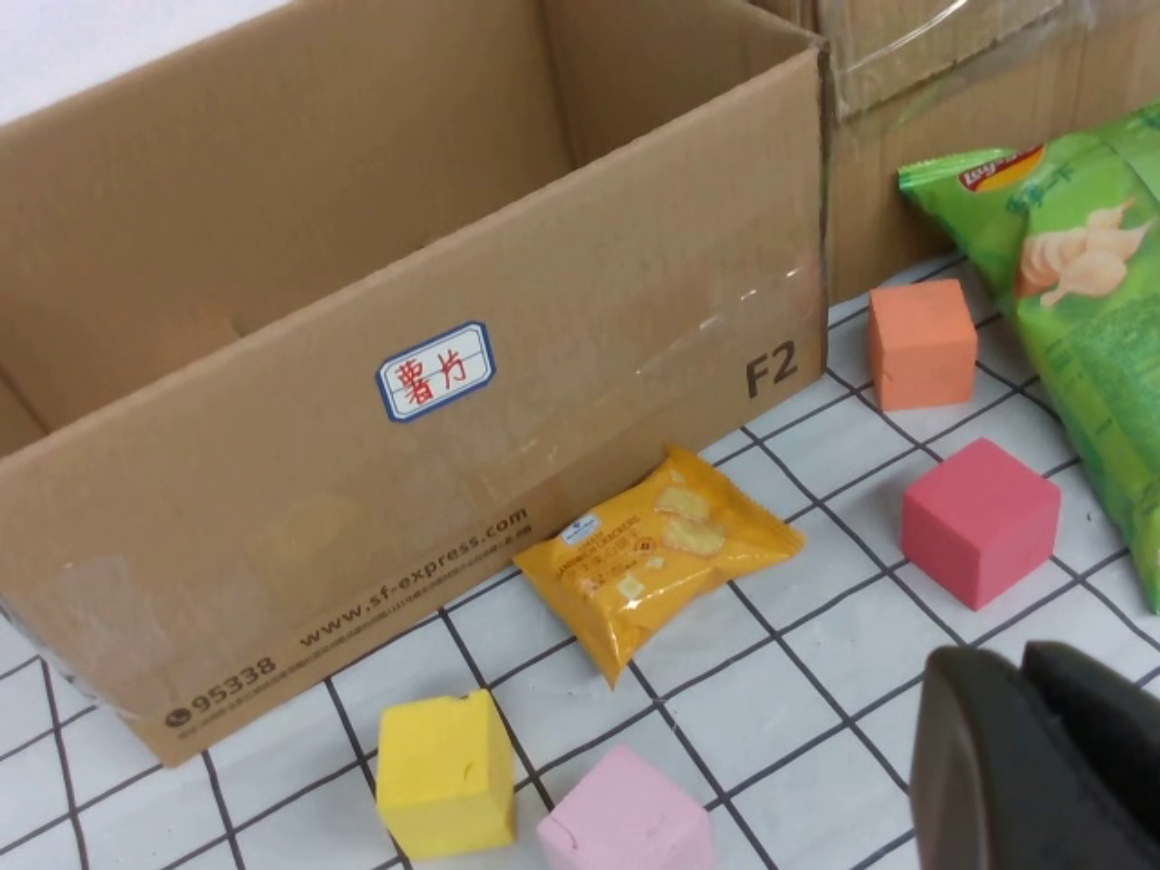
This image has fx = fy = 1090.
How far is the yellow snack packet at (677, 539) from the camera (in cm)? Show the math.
Physical span ≈ 7.9 cm
Opposite edges: (564, 621), (742, 493)
Apparent span = √((742 − 564)² + (621 − 493)²) = 219 px
Distance = focal length × physical span ÷ apparent span = 1090 × 7.9 ÷ 219 = 39.3 cm
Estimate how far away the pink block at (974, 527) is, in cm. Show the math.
Physical span ≈ 4.8 cm
Opposite edges: (928, 574), (1030, 471)
Apparent span = √((1030 − 928)² + (574 − 471)²) = 145 px
Distance = focal length × physical span ÷ apparent span = 1090 × 4.8 ÷ 145 = 36.1 cm
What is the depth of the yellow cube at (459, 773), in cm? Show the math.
Physical span ≈ 4.5 cm
Opposite edges: (378, 788), (513, 764)
Apparent span = √((513 − 378)² + (788 − 764)²) = 137 px
Distance = focal length × physical span ÷ apparent span = 1090 × 4.5 ÷ 137 = 35.8 cm
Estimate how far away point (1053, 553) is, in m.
0.378
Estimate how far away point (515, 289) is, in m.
0.335
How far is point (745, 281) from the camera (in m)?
0.392
